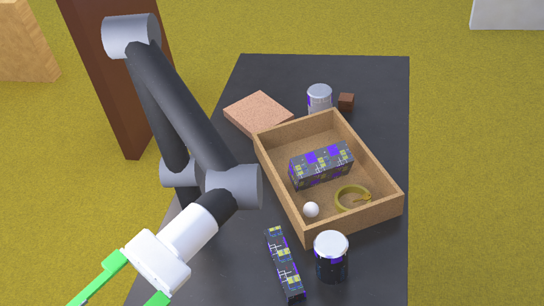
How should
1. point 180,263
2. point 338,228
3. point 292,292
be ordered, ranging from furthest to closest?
1. point 338,228
2. point 292,292
3. point 180,263

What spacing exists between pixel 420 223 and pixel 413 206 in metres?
0.107

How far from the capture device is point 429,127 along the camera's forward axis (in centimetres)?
275.3

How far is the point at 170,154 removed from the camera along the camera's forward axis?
3.356ft

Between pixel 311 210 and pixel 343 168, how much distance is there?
0.148 metres

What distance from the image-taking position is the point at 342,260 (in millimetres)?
1006

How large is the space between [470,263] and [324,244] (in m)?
1.344

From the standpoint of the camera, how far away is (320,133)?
143.3 centimetres

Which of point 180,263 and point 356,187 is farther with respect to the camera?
point 356,187

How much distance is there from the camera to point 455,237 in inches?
86.45

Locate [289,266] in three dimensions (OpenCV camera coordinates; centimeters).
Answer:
(3.9, 25.3, 106.9)

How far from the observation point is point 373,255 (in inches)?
43.59

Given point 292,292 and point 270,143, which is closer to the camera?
point 292,292

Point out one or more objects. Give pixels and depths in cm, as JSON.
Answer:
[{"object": "box", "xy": [285, 266], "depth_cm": 107.0}, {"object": "can", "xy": [331, 257], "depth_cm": 99.0}]

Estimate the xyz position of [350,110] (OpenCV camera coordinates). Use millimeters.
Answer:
(244, -133, 1487)

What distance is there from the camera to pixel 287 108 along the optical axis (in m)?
1.545

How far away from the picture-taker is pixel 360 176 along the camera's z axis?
50.70 inches

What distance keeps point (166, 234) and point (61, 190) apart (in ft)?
7.433
